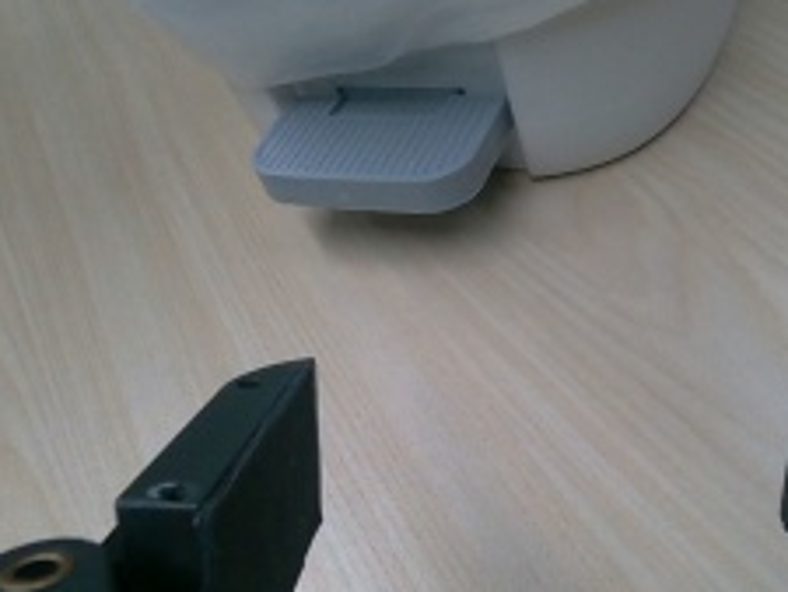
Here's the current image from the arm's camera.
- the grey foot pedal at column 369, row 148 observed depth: 19.9 centimeters.
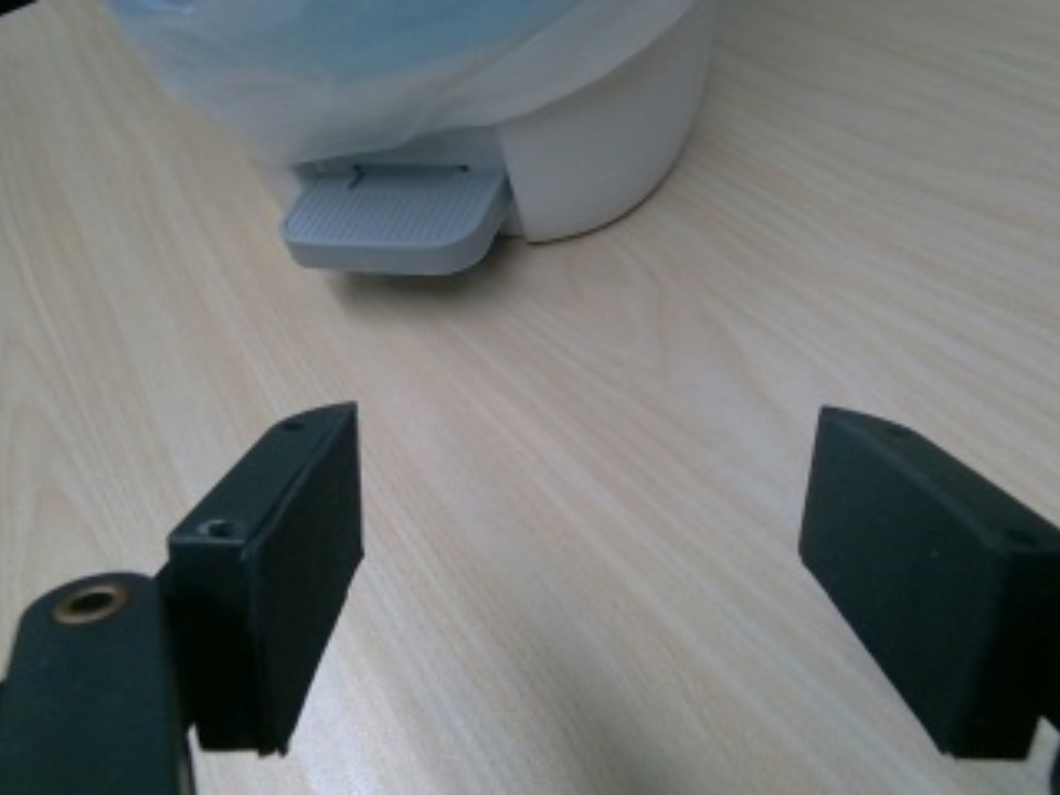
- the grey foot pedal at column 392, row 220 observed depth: 21.4 centimeters.
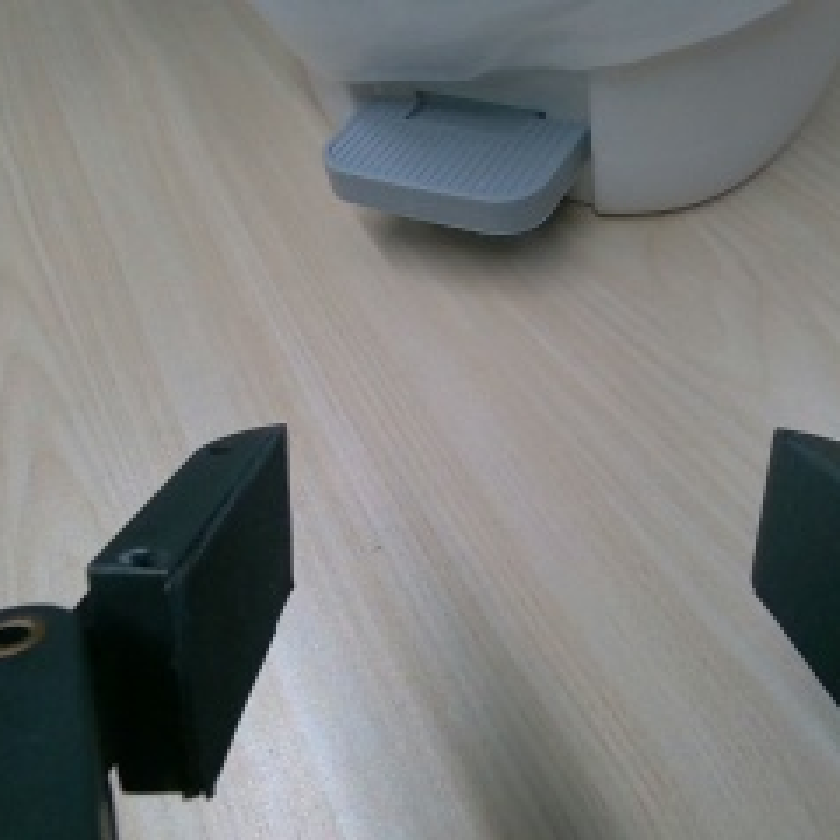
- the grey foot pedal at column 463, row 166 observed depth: 19.3 centimeters.
